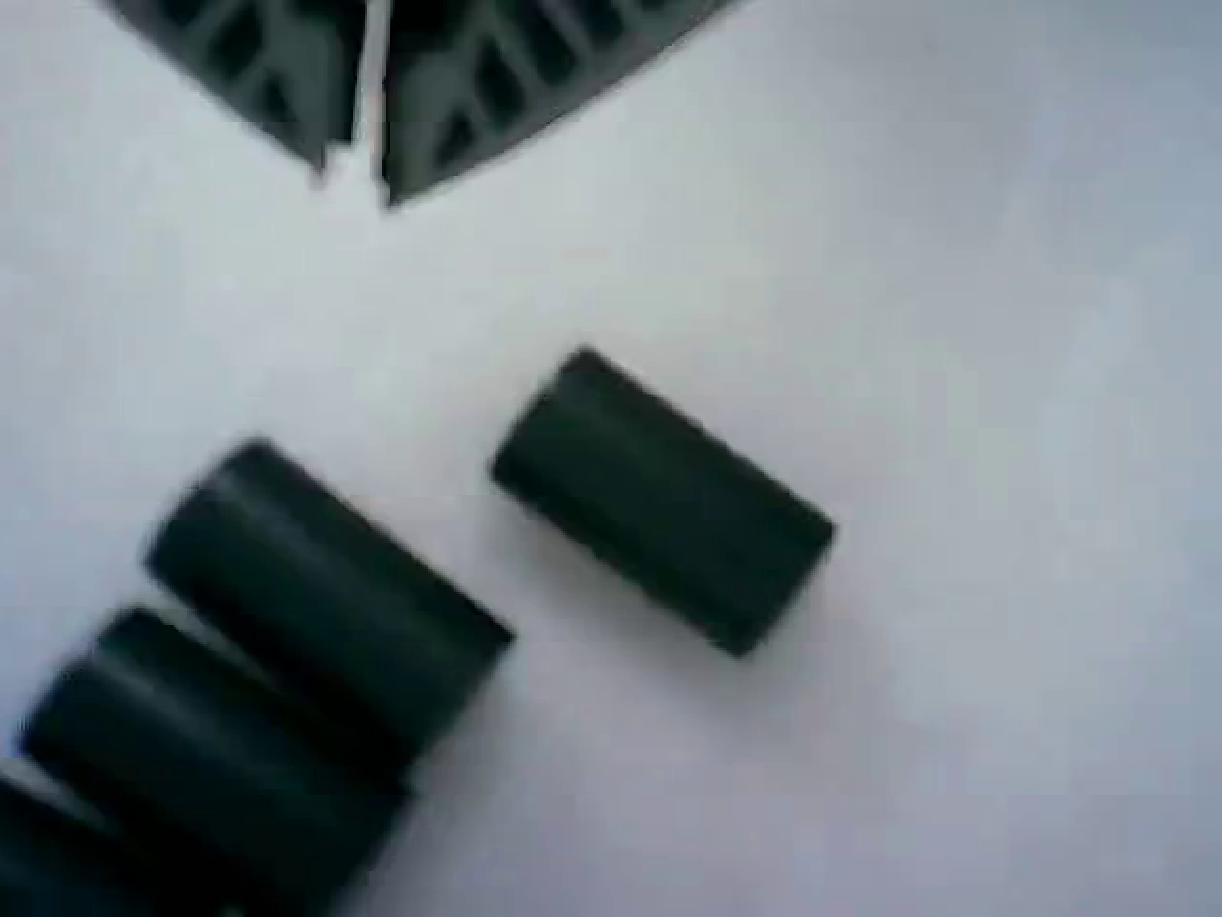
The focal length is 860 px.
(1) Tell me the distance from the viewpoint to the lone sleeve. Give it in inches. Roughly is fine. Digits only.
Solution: 7
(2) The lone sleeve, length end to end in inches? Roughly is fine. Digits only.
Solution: 3
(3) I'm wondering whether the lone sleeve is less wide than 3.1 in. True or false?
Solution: True.
